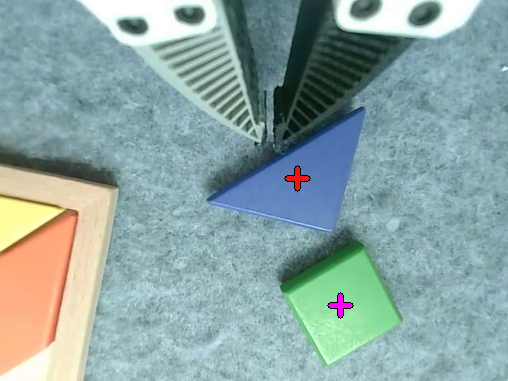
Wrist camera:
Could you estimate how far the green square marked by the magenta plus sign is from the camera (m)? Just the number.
0.134

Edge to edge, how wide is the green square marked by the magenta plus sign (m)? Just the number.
0.035

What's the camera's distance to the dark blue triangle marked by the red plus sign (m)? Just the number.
0.127

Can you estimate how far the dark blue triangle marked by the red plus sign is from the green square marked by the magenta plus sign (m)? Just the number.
0.051

